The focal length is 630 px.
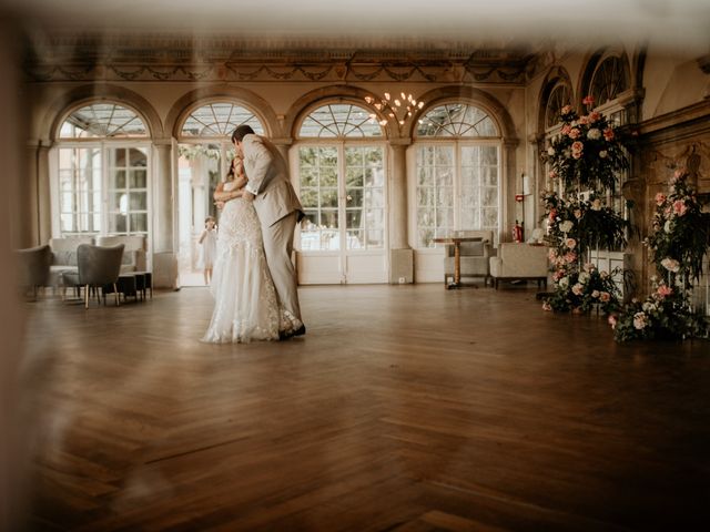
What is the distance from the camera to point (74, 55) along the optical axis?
0.61 meters

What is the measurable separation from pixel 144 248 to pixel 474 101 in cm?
532

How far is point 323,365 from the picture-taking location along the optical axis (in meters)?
3.19

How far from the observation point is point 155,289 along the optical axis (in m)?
8.89

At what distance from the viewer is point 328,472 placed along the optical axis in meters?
1.60

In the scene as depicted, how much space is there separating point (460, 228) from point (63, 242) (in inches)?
220

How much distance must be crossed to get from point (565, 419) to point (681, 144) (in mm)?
3615

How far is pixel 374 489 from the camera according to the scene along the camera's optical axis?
1479 mm

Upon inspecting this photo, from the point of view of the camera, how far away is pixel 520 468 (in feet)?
5.31

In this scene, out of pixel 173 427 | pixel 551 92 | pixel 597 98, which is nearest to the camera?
pixel 173 427

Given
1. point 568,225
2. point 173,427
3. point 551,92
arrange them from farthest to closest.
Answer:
1. point 551,92
2. point 568,225
3. point 173,427

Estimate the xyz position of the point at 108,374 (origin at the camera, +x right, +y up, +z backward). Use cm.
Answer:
(-118, -52, -299)

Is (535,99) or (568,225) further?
(535,99)

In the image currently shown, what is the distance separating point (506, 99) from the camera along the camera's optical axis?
372 inches

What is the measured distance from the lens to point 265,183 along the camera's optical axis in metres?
4.08

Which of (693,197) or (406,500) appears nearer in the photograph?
(406,500)

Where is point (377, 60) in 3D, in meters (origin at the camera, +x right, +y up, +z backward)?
(0.33, 2.96, -9.03)

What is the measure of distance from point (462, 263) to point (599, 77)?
3043 millimetres

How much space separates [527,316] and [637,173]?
1.68 meters

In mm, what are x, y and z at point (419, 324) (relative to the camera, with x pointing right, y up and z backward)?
(500, -448, -4828)

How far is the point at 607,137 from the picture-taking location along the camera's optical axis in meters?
5.51

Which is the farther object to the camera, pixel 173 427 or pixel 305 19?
pixel 173 427

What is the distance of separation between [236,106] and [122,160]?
1.91m
